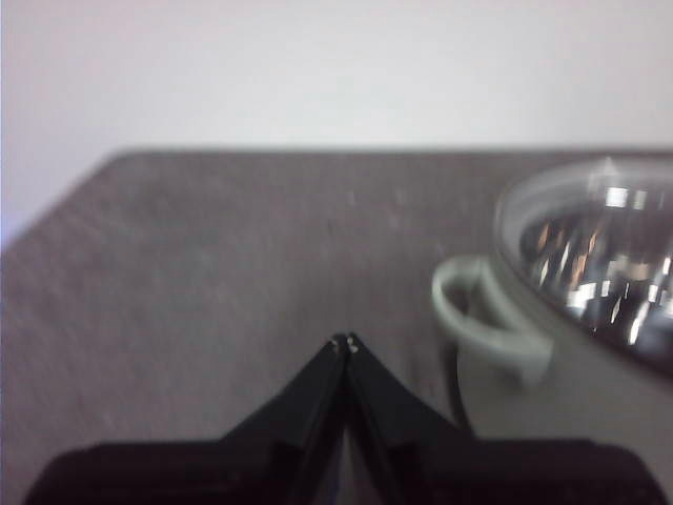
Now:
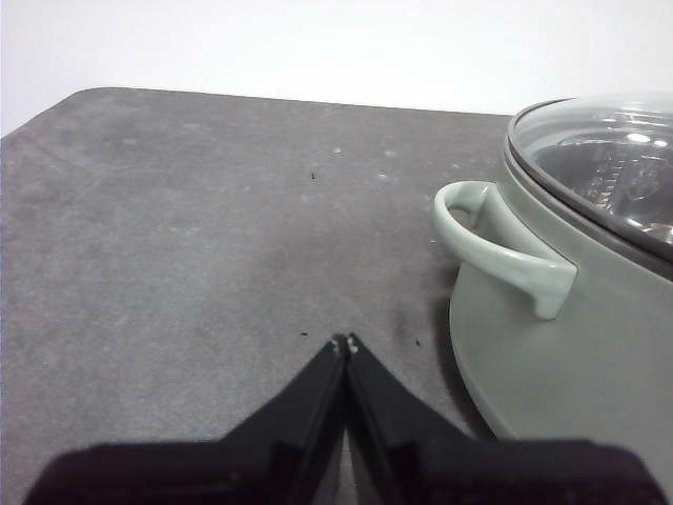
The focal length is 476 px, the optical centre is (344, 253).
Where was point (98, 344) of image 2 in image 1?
[145, 403]
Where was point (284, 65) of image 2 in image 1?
[299, 119]
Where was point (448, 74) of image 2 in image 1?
[454, 116]
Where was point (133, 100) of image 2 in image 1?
[162, 160]
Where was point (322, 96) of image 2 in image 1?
[335, 144]
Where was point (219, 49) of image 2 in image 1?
[238, 109]
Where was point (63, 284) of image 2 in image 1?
[111, 347]
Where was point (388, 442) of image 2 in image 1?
on the gripper
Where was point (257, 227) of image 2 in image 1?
[280, 282]
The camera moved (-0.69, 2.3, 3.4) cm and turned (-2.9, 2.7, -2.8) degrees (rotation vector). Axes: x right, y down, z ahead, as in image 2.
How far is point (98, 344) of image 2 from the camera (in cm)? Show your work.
In image 1: (145, 403)
Lens distortion: small
With the camera's turn undone = (145, 403) rotated by (2.9, -2.7, 2.8) degrees = (115, 369)
Disparity in y = 369 - 344 = 25 px
Pixels from centre = 369 - 253 = 116 px
Depth = (focal length * move down - pixels from centre * move ahead) / disparity = (476 * 2.3 - 116 * 3.4) / 25 = (1094.8 - 394.4) / 25 = 700.4 / 25 = 28.0 cm
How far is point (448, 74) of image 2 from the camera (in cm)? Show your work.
In image 1: (454, 116)
Lens distortion: small
With the camera's turn undone = (454, 116) rotated by (2.9, -2.7, 2.8) degrees = (439, 96)
Disparity in y = 96 - 74 = 22 px
Pixels from centre = 96 - 253 = -157 px
Depth = (focal length * move down - pixels from centre * move ahead) / disparity = (476 * 2.3 - (-157) * 3.4) / 22 = (1094.8 - (-533.8)) / 22 = 1628.6 / 22 = 74.0 cm
